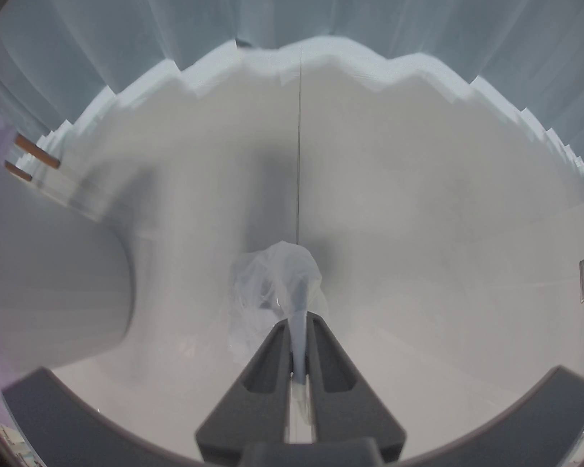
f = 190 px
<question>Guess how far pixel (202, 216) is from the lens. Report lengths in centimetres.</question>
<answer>20</answer>
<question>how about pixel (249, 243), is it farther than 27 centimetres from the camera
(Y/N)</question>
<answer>N</answer>
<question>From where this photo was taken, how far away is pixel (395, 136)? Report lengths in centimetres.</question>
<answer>21</answer>
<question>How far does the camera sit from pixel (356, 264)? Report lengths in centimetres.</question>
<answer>18</answer>
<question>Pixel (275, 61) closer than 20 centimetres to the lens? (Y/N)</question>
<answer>N</answer>
